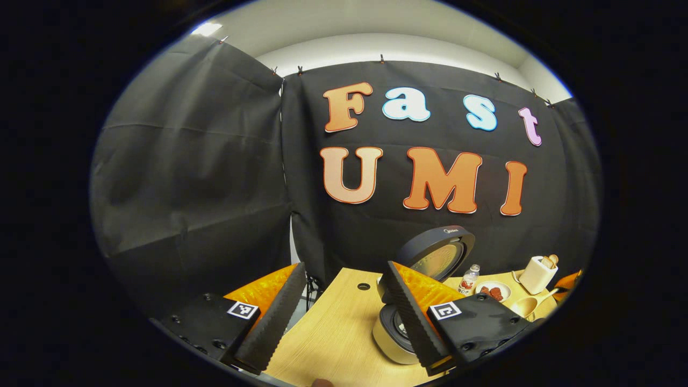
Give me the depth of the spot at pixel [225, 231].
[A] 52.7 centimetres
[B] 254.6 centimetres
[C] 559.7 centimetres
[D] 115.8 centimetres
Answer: [A] 52.7 centimetres
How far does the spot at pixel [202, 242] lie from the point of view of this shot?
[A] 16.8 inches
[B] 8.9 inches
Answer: [A] 16.8 inches
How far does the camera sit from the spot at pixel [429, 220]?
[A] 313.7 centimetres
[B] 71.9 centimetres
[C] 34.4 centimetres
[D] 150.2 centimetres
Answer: [B] 71.9 centimetres
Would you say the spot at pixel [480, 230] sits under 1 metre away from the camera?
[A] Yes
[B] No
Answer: [A] Yes
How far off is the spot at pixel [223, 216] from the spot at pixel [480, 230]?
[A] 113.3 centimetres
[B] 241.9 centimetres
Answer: [A] 113.3 centimetres
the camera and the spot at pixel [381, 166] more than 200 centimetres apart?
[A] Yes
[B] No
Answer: [B] No
